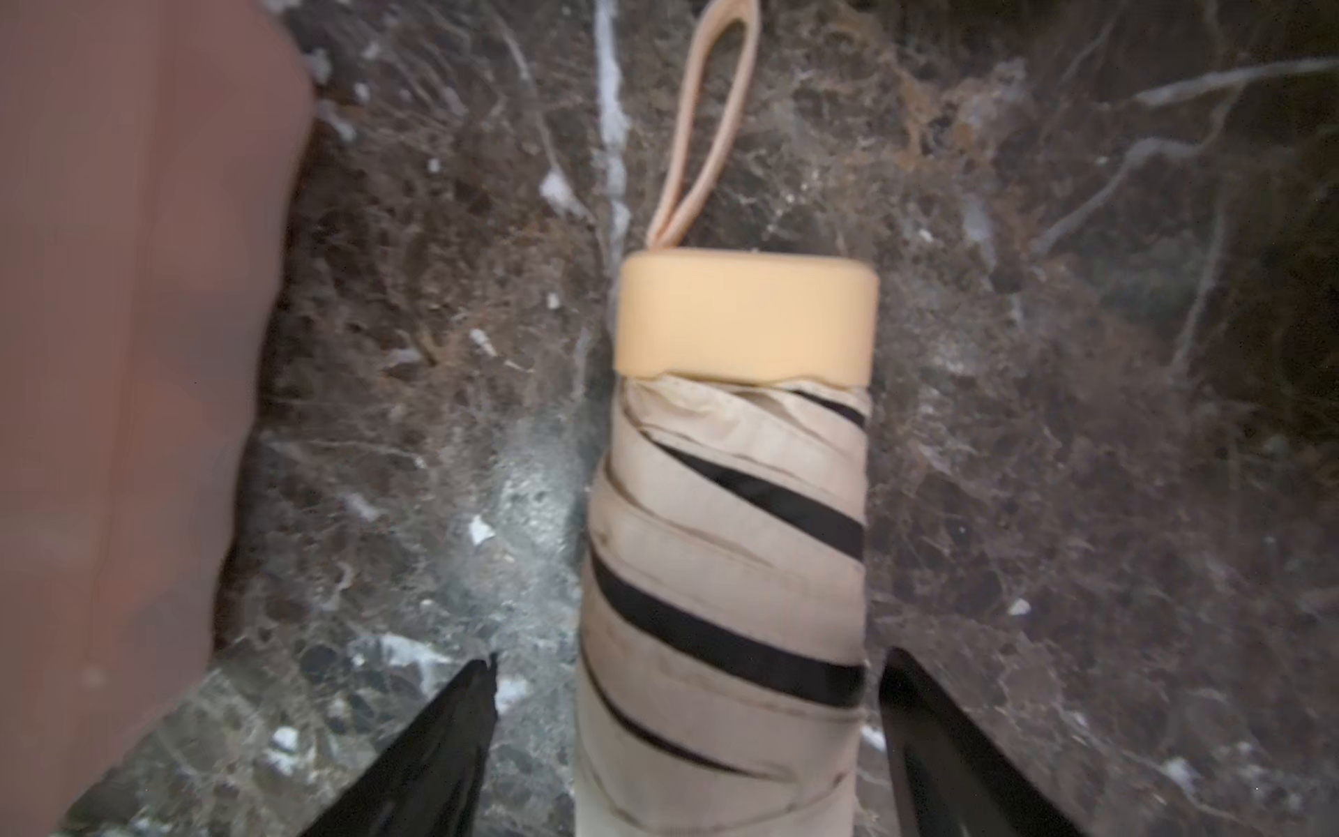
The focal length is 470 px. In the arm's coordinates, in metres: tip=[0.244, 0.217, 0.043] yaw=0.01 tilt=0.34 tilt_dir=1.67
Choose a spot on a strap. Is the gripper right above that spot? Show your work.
Strap: at (662, 234)
Going straight down, the gripper lands at: (687, 603)
Error right in the picture ~ -0.007 m
Error up in the picture ~ 0.089 m
Picture right, in the arm's axes = (cos(yaw), sin(yaw)) = (cos(0.01), sin(0.01)) = (1.000, 0.010)
Picture up, in the arm's axes = (-sin(yaw), cos(yaw)) = (-0.010, 1.000)
Move = error right * picture right + error up * picture up = -0.007 * (1.000, 0.010) + 0.089 * (-0.010, 1.000) = (-0.008, 0.089) m
Goal = tip + move = (0.244, 0.217) + (-0.008, 0.089) = (0.236, 0.306) m
Length of the move = sqrt((-0.008)**2 + 0.089**2) = 0.089 m
Lined up (within 0.02 m)? 0.089 >= 0.02, so no
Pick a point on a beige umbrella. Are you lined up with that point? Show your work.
Beige umbrella: at (704, 306)
Going straight down, the gripper lands at: (687, 603)
Error right in the picture ~ 0.002 m
Error up in the picture ~ 0.070 m
Picture right, in the arm's axes = (cos(yaw), sin(yaw)) = (cos(0.01), sin(0.01)) = (1.000, 0.010)
Picture up, in the arm's axes = (-sin(yaw), cos(yaw)) = (-0.010, 1.000)
Move = error right * picture right + error up * picture up = 0.002 * (1.000, 0.010) + 0.070 * (-0.010, 1.000) = (0.001, 0.070) m
Goal = tip + move = (0.244, 0.217) + (0.001, 0.070) = (0.245, 0.287) m
Length of the move = sqrt(0.001**2 + 0.070**2) = 0.070 m
Lined up (within 0.02 m)? 0.070 >= 0.02, so no
